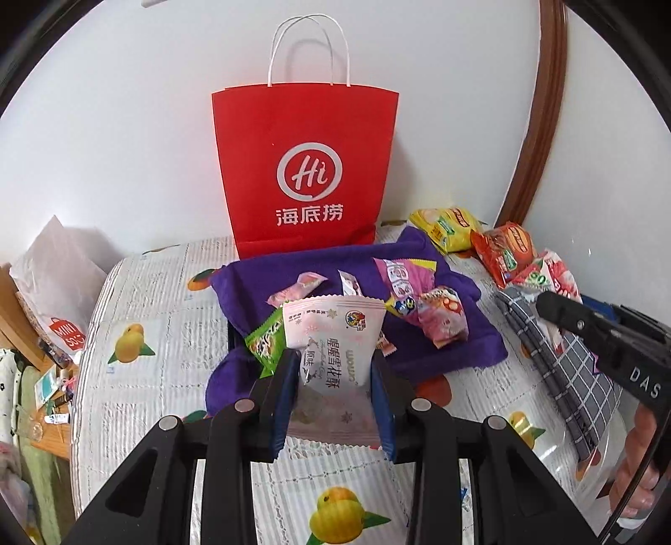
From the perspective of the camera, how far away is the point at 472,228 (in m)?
0.472

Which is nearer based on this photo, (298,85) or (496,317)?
(298,85)

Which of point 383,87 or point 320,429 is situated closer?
point 320,429

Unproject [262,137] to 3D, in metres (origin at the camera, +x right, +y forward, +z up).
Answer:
(-0.081, 0.255, 0.180)

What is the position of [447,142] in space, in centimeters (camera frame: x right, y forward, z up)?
(24.2, 43.3, 31.0)

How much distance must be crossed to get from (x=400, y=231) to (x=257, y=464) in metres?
0.474

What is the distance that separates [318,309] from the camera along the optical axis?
0.423 feet

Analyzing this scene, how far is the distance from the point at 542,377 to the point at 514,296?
14.7 centimetres

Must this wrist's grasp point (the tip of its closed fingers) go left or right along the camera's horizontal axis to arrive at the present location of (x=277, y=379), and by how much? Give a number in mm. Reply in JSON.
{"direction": "left", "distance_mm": 20}

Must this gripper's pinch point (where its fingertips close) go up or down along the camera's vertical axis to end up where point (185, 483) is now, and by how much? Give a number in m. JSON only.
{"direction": "down", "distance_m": 0.019}

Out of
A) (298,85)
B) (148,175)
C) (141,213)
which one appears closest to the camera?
(298,85)

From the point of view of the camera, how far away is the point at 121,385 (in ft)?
0.782

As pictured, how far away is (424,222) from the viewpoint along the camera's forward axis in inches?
18.05

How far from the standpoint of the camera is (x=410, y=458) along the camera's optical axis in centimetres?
6.2

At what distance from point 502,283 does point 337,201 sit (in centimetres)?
32.9

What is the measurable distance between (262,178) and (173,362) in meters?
0.260

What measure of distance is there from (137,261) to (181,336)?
23.0 cm

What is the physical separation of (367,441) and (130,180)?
1.662 feet

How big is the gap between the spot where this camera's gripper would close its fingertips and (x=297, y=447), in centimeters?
16.2

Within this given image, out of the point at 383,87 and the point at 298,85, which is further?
the point at 383,87

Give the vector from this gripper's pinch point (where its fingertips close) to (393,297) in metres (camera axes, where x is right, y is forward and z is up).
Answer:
(0.080, 0.196, 0.027)

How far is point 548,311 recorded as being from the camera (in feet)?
0.395

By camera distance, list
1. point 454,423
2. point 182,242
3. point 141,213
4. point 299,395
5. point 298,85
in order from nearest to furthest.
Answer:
point 454,423 → point 299,395 → point 298,85 → point 141,213 → point 182,242

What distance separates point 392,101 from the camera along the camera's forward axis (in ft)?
0.830

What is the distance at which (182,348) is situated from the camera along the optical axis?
292 millimetres

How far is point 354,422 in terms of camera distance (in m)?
0.104

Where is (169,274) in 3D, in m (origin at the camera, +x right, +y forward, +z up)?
(-0.280, 0.382, 0.030)
